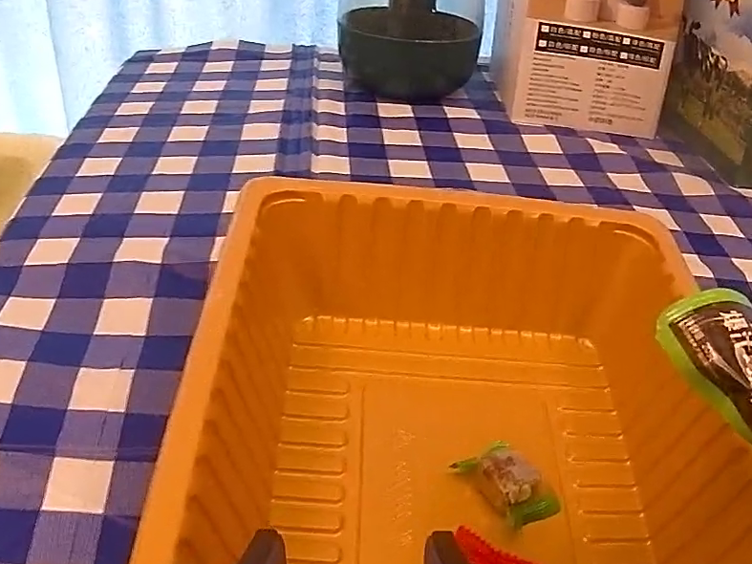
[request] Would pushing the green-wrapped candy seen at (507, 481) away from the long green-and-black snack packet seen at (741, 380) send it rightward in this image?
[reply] no
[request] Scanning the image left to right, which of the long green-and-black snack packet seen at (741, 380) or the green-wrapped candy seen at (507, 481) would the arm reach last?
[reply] the long green-and-black snack packet
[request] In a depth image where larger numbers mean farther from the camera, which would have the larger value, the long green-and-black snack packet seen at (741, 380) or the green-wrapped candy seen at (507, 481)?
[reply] the green-wrapped candy
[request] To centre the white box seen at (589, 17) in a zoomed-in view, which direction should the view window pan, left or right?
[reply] right
